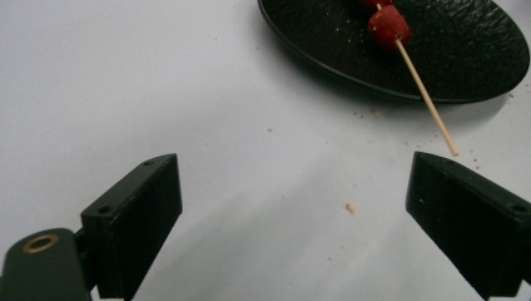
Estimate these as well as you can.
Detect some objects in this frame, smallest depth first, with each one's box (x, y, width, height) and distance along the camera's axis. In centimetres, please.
1. red fruit skewer: [361, 0, 99, 156], 18.2 cm
2. black plate: [258, 0, 272, 103], 20.8 cm

